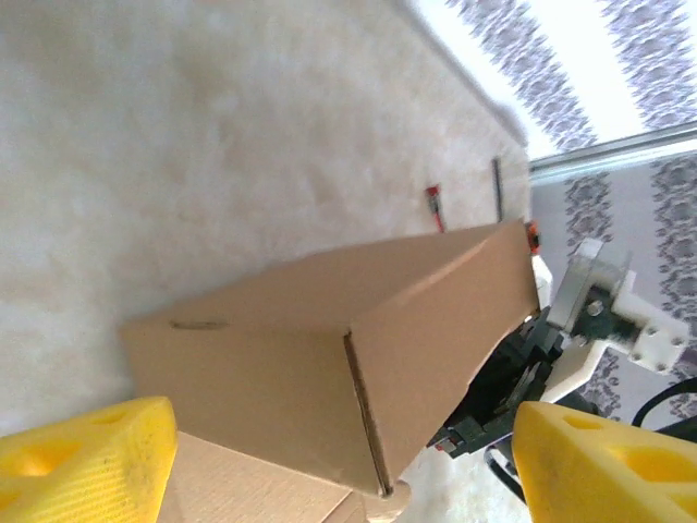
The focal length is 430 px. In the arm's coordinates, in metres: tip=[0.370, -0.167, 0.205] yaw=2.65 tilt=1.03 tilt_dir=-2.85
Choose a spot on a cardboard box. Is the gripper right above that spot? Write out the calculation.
Cardboard box: pixel (322, 365)
Spot straight below the gripper: (62, 379)
Offset right in the image ≈ 0.022 m
Offset up in the image ≈ 0.010 m
Image right, in the arm's axes = (cos(yaw), sin(yaw)) = (cos(2.65), sin(2.65)) = (-0.882, 0.472)
Image up, in the arm's axes = (-sin(yaw), cos(yaw)) = (-0.472, -0.882)
Move = offset right × image right + offset up × image up = 0.022 × (-0.882, 0.472) + 0.010 × (-0.472, -0.882) = (-0.024, 0.002) m
New position = tip + move = (0.370, -0.167) + (-0.024, 0.002) = (0.346, -0.165) m
Distance to move = √((-0.024)² + 0.002²) = 0.024 m
Lined up (within 0.02 m)? 0.024 ≥ 0.02, so no
